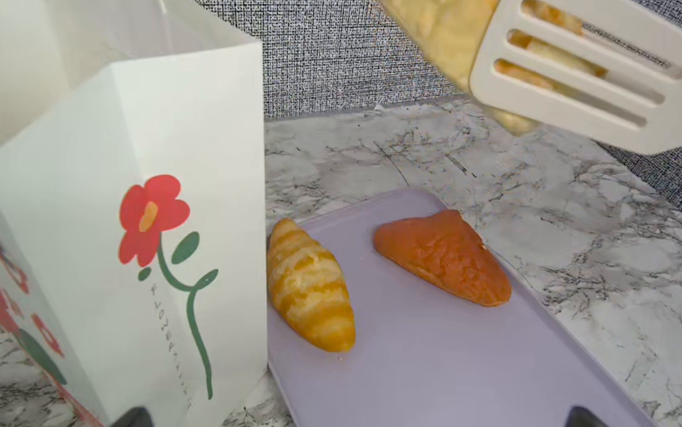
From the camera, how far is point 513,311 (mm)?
424mm
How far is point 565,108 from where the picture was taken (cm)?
15.5cm
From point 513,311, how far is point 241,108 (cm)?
35.6cm
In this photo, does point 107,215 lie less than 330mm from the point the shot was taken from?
Yes
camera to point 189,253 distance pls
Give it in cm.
21.3cm
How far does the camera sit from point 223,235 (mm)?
222mm
